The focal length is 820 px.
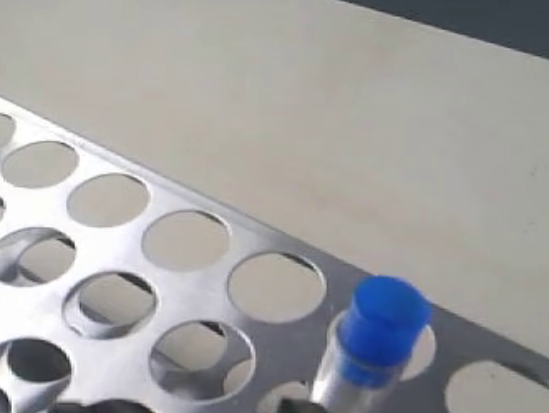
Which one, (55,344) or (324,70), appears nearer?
(55,344)

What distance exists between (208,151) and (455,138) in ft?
0.363

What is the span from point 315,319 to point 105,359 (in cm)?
4.5

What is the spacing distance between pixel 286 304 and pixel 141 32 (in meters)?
0.223

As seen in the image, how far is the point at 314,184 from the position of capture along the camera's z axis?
35.0cm

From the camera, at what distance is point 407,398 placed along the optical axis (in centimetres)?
15.8

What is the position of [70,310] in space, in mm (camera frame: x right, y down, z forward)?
(-47, 24, 184)

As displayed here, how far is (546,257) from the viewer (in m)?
0.319

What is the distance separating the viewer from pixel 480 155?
1.216 ft

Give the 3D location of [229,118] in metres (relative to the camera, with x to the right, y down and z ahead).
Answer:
(-0.021, -0.042, 0.388)

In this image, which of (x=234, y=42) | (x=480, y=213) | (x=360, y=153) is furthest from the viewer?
(x=234, y=42)

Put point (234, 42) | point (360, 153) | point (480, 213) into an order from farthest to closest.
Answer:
1. point (234, 42)
2. point (360, 153)
3. point (480, 213)

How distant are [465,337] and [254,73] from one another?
273 millimetres

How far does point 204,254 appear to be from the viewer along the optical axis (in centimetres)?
31.3

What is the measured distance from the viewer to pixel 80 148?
22.1cm

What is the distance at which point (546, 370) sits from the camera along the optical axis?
0.163m

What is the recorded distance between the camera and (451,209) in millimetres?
340

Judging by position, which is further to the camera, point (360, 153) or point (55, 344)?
point (360, 153)

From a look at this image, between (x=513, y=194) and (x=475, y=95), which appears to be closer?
(x=513, y=194)

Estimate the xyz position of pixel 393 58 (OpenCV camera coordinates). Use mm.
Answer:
(61, -76, 436)

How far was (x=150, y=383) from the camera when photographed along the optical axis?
0.160 m

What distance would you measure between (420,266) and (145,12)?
0.246 metres

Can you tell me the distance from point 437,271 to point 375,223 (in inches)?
1.33
